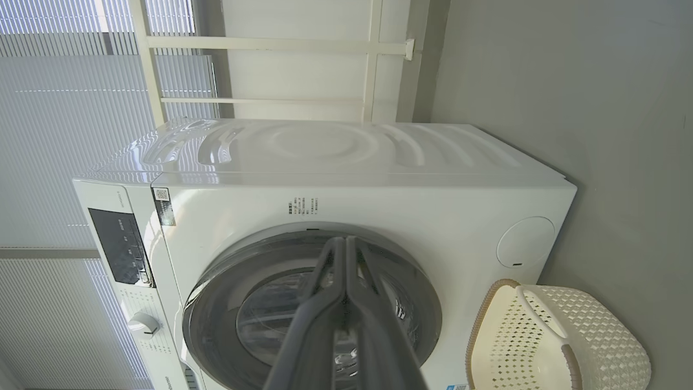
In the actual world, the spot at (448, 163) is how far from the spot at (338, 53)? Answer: It's about 795 mm.
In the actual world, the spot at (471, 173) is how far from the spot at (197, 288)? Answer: It's about 477 mm.
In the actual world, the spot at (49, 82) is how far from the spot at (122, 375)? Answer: It's about 1544 mm.
